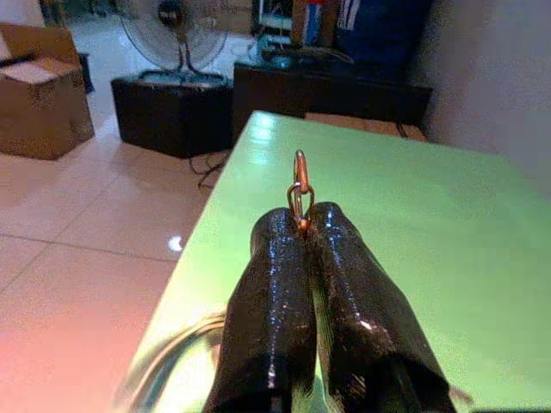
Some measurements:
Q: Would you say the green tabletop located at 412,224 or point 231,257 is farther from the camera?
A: Ranking the green tabletop located at 412,224 and point 231,257 by depth, the farther comes out as the green tabletop located at 412,224.
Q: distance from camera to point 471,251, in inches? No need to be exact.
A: The camera sees point 471,251 at a depth of 15 inches.
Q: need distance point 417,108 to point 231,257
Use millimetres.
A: The estimated distance from point 231,257 to point 417,108 is 805 millimetres.
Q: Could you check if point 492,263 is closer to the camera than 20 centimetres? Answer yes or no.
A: No
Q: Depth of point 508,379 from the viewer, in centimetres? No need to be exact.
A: The z-distance from the camera to point 508,379 is 26 centimetres.
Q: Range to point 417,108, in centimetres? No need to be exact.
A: In this image, the depth of point 417,108 is roughly 93 centimetres.
